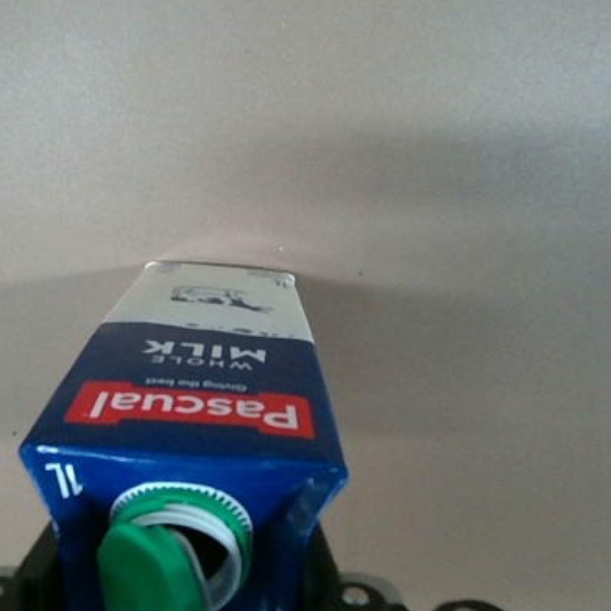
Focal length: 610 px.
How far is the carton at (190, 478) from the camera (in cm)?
12.2
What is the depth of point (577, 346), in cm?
30.8
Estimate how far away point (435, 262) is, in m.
0.296
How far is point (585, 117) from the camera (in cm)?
27.5
